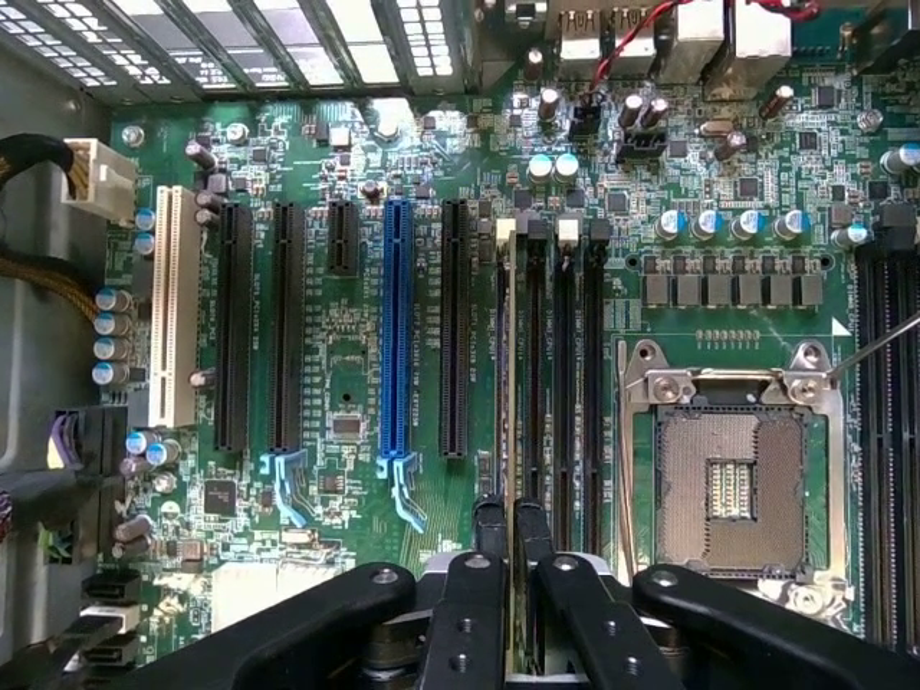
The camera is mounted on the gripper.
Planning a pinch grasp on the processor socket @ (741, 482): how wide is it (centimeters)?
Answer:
roughly 4.8 centimeters
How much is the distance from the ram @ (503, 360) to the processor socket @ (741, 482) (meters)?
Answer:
roughly 0.091 meters
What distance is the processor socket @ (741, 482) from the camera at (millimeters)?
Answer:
roughly 193 millimeters
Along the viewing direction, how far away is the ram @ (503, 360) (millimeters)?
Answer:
roughly 201 millimeters
